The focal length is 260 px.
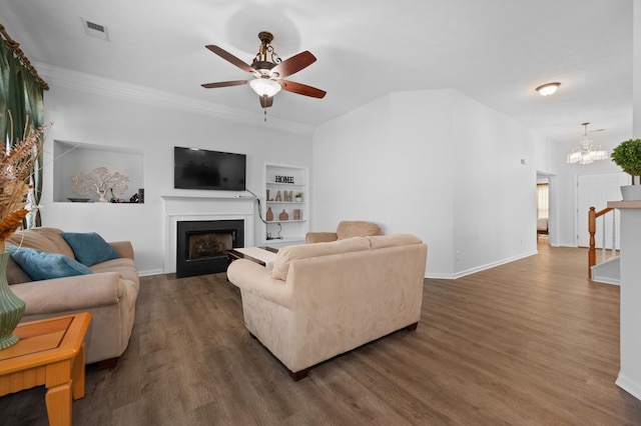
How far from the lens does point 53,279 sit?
1.71 meters

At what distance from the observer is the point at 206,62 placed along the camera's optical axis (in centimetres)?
344

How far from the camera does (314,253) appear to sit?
5.64ft

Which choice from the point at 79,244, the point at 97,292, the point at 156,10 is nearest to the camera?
the point at 97,292

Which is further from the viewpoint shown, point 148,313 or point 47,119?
point 47,119

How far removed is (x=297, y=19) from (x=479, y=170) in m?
3.91

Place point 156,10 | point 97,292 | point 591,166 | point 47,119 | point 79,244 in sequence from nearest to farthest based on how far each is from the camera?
point 97,292, point 156,10, point 79,244, point 47,119, point 591,166

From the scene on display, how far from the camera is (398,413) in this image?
1.45m

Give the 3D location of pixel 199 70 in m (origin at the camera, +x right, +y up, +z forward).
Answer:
(-1.66, 1.97, 3.64)

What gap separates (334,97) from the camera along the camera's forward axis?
14.9 feet

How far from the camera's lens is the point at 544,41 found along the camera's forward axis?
3025mm

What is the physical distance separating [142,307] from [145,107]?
3.19 m

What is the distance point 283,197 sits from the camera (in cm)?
595

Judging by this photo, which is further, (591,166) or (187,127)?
(591,166)

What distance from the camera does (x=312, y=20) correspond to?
265cm

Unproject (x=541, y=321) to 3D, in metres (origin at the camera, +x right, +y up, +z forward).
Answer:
(2.18, -1.07, 2.61)

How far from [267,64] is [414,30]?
1.61 metres

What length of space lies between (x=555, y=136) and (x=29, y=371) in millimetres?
9675

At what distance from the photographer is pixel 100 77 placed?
151 inches

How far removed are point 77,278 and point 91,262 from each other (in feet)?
5.25

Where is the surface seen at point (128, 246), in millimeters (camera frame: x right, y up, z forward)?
(-2575, -450, 3543)

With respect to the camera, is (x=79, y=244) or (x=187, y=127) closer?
(x=79, y=244)

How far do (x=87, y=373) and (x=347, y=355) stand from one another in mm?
1802
